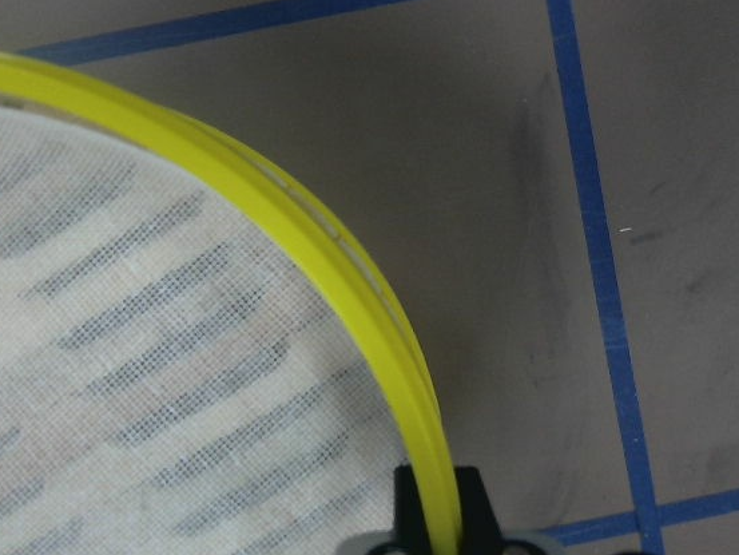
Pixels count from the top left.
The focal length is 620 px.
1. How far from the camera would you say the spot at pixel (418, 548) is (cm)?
About 11.8 cm.
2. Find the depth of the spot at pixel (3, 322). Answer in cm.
16.3 cm.
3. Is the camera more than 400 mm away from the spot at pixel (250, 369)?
no
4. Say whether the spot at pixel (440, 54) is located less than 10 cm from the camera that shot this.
no
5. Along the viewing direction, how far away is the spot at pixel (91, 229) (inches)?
About 6.1 in from the camera.
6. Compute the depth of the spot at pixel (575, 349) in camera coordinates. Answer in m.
Close to 0.255 m.
